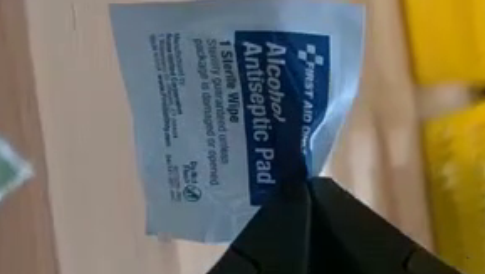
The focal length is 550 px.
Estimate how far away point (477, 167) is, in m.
0.299
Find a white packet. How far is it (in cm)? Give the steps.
Location: (239, 63)
Edge pixels: (135, 125), (346, 112)
Span in the image = sqrt((346 - 135)^2 + (125 - 112)^2) = 211 px
True span: about 4.3 cm
Distance = focal length * true span / span in the image = 550 * 4.3 / 211 = 11.2 cm
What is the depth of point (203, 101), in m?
0.108
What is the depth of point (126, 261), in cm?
18.5
